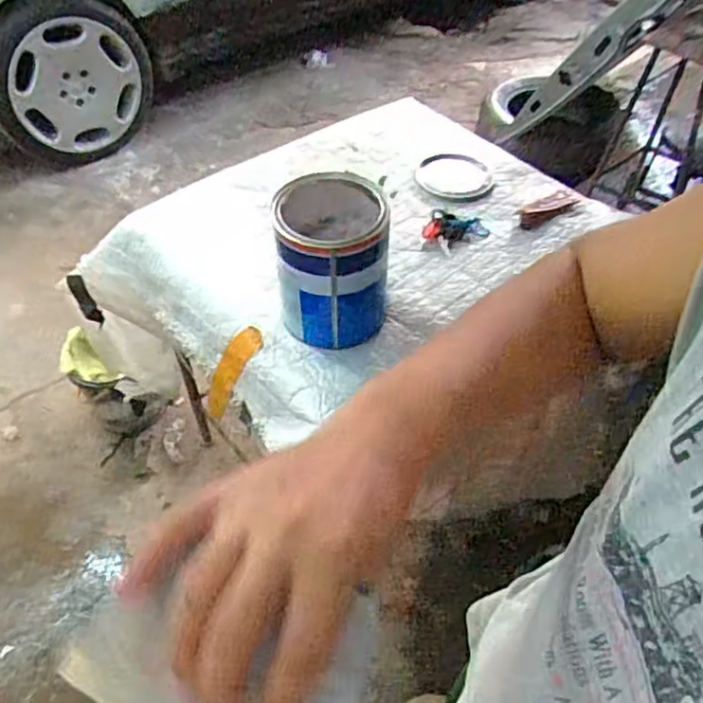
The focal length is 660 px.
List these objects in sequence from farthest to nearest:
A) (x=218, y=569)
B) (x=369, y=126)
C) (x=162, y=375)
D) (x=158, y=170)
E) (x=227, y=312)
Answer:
(x=158, y=170) > (x=162, y=375) > (x=369, y=126) > (x=227, y=312) > (x=218, y=569)

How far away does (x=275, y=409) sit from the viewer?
1009mm

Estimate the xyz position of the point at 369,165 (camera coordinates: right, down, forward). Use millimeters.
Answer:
(36, -379, 1353)

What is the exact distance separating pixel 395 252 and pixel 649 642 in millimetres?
914

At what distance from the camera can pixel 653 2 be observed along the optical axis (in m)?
1.909

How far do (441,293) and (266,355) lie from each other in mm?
311

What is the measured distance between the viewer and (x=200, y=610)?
29.0cm

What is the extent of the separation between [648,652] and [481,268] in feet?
2.889

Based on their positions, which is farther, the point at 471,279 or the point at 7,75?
the point at 7,75

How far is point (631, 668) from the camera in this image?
1.049 feet

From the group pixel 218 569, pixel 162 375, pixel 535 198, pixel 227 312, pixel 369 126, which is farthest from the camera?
pixel 162 375

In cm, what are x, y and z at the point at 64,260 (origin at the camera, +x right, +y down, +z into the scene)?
(-106.7, -34.0, 247.5)

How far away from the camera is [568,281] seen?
46.1 centimetres

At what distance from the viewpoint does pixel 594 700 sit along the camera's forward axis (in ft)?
1.091

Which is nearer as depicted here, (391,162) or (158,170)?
(391,162)

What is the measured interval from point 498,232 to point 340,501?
3.225 ft

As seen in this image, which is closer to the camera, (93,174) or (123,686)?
(123,686)

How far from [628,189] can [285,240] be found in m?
1.876

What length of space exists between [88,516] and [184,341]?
0.749 m

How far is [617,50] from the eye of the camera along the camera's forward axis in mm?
2087

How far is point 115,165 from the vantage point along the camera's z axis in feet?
8.837

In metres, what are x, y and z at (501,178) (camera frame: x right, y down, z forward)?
(0.304, -0.350, 1.347)

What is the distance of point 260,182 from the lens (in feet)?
4.285
